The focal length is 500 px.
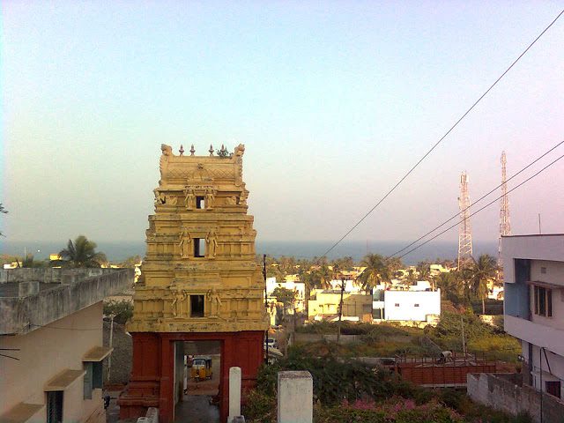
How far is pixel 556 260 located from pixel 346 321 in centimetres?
3033

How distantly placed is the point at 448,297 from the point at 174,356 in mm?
51607

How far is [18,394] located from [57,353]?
2354 millimetres

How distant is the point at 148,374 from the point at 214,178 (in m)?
7.81

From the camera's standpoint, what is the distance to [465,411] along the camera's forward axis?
18703mm

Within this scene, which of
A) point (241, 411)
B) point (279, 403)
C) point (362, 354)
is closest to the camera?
point (279, 403)

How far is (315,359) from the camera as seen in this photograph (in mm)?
18594

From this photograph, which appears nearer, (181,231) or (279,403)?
(279,403)

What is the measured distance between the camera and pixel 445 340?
3925 cm

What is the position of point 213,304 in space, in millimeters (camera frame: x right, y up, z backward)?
(-2503, -3407, -18156)

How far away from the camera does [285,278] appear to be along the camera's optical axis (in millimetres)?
76438

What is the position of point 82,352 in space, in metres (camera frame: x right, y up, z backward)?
(-5.97, -4.23, -14.83)

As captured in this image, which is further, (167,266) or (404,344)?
(404,344)

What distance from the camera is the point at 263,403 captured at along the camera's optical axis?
1662cm

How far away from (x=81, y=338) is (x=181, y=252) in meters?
5.05

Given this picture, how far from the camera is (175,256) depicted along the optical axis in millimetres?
18797

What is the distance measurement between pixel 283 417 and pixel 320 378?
34.4ft

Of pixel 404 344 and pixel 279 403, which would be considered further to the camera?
pixel 404 344

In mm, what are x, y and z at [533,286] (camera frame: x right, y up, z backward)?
(10220, -3061, -20125)

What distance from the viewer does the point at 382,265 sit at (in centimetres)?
5944

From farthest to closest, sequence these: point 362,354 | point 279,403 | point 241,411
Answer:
point 362,354
point 241,411
point 279,403

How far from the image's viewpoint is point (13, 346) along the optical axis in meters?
9.95

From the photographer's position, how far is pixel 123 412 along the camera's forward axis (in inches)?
705
